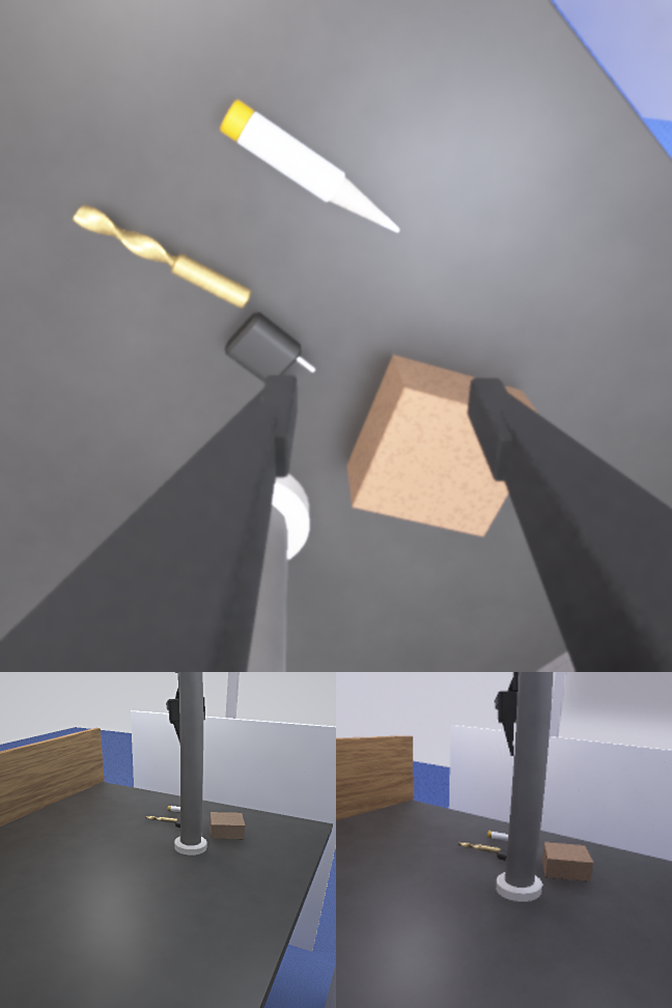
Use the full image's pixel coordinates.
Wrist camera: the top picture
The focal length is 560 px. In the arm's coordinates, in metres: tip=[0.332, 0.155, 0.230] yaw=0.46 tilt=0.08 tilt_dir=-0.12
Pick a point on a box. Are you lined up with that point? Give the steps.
Box: pixel (424, 452)
Spot straight below the gripper: (332, 199)
Gap right in the image: about 0.059 m
Gap up in the image: about -0.153 m
Image right, in the arm's axes = (cos(yaw), sin(yaw)) = (cos(0.46), sin(0.46)) = (0.896, 0.444)
Image up, in the arm's axes = (-sin(yaw), cos(yaw)) = (-0.444, 0.896)
Move = gap right * image right + gap up * image up = 0.059 * (0.896, 0.444) + (-0.153) * (-0.444, 0.896) = (0.121, -0.111) m
Goal = tip + move = (0.332, 0.155) + (0.121, -0.111) = (0.453, 0.044) m
Distance to move = sqrt(0.121^2 + (-0.111)^2) = 0.164 m
Lined up (within 0.02 m)? 0.164 >= 0.02, so no
